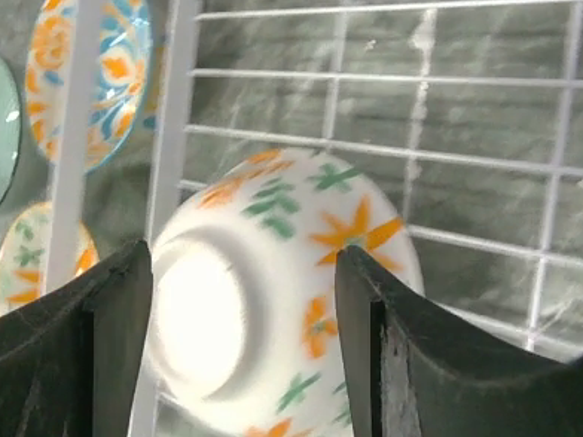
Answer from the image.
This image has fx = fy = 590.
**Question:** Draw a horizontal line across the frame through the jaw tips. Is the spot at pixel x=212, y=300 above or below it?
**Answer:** below

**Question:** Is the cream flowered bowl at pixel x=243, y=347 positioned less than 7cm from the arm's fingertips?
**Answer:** yes

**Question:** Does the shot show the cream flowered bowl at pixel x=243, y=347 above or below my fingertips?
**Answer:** below

